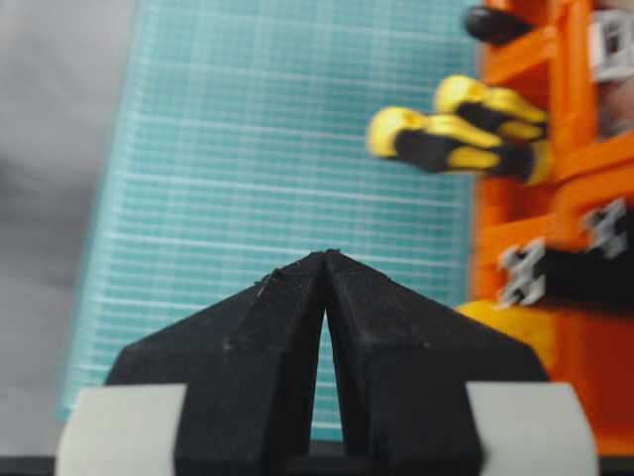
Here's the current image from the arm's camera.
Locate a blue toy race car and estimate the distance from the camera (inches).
no blue toy race car visible
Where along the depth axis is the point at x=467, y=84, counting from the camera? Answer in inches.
roughly 12.5 inches
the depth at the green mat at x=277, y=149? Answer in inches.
roughly 19.4 inches
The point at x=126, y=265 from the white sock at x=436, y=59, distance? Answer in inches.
white sock not visible
